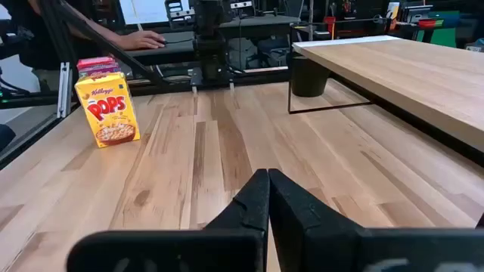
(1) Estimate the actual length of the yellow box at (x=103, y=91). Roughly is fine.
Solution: ~13 centimetres
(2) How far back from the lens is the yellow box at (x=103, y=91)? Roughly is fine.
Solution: ~41 centimetres
